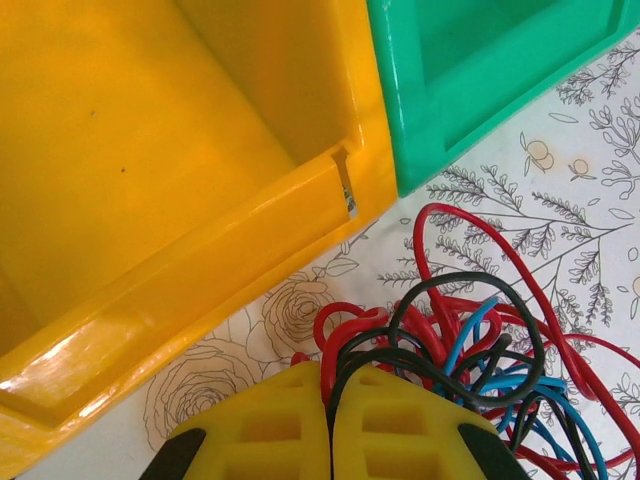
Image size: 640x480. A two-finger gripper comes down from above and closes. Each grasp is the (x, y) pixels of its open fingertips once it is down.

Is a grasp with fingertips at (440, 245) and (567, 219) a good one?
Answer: No

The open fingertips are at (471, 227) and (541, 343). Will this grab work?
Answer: Yes

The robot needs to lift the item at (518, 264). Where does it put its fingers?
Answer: [[447, 295], [579, 274]]

